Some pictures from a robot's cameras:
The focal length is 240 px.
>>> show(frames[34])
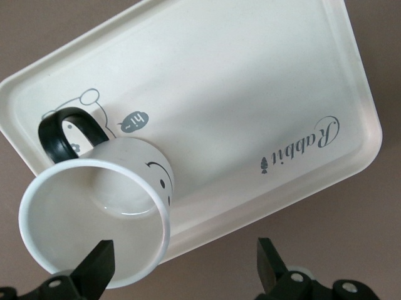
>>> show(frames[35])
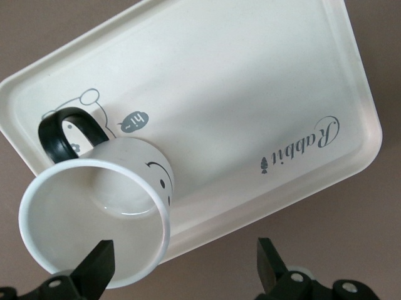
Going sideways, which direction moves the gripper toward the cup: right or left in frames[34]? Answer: left
